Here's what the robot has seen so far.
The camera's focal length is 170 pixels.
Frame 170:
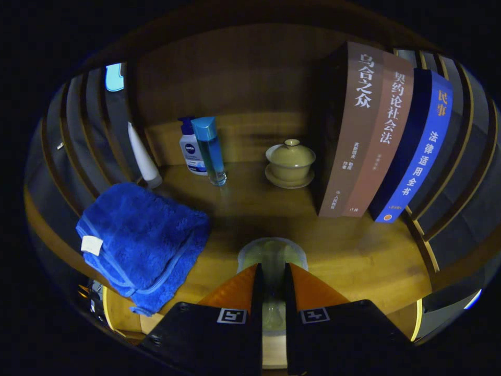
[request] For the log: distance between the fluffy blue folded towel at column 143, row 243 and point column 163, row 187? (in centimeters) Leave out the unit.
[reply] 21.0
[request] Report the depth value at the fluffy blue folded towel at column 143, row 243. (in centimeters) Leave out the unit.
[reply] 15.5
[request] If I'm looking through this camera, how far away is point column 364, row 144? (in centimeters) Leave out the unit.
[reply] 14.4
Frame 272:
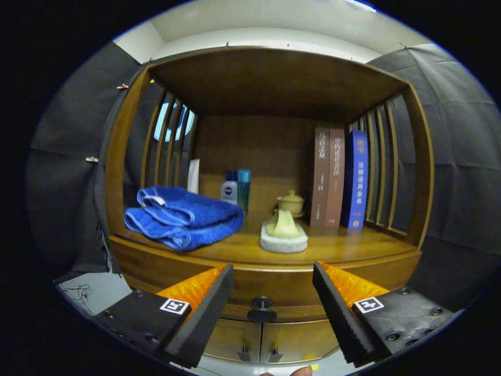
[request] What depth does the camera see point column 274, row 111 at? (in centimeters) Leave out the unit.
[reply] 50.3
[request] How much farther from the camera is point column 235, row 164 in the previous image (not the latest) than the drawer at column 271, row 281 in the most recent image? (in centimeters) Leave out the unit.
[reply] 19.3
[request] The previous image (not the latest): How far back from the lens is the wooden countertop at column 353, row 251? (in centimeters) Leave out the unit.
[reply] 18.0
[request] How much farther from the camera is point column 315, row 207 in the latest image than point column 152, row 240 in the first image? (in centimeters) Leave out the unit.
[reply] 21.3
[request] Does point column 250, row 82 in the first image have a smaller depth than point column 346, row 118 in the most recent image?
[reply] yes
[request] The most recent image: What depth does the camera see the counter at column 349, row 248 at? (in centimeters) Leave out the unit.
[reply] 22.8
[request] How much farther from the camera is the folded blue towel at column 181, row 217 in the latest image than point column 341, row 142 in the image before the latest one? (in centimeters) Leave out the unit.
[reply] 9.9
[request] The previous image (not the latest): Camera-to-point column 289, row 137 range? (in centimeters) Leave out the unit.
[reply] 32.5
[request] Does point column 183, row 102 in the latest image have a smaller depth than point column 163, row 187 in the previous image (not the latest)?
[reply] no
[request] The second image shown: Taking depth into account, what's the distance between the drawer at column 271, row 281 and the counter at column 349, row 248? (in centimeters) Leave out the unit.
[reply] 14.5
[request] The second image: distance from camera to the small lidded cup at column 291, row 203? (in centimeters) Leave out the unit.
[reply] 44.4
